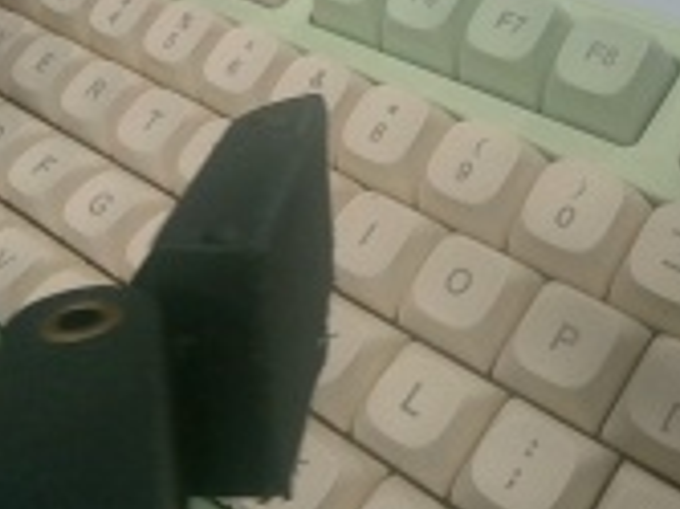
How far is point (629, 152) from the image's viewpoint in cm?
14.4

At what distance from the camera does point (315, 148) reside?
0.311 feet

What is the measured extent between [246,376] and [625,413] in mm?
66

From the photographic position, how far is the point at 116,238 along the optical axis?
6.62 inches

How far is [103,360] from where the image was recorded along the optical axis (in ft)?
0.23

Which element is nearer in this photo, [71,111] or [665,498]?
[665,498]

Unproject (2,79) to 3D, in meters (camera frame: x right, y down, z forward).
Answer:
(-0.074, -0.039, 0.205)

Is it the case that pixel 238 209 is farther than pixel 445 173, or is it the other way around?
pixel 445 173

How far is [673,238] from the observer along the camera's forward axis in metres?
0.13

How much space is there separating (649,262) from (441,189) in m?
0.04

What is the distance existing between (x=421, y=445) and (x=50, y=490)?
0.08 meters

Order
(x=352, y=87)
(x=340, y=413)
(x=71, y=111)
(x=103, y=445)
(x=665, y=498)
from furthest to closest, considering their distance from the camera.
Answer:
(x=71, y=111)
(x=352, y=87)
(x=340, y=413)
(x=665, y=498)
(x=103, y=445)

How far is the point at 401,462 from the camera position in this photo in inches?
5.15

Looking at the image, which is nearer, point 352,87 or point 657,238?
point 657,238

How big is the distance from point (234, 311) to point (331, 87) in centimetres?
9.6

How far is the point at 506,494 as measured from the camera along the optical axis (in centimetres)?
12.1

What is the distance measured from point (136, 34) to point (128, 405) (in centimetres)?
14.4

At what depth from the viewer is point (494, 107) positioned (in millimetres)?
157

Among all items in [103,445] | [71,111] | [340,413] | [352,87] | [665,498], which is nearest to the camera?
[103,445]

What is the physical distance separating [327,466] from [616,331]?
0.05 metres

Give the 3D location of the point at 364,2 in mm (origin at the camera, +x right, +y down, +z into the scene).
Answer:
(5, -49, 171)

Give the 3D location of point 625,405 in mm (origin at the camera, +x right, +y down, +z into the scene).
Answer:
(40, 21, 122)

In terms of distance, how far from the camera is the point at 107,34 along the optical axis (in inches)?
7.68
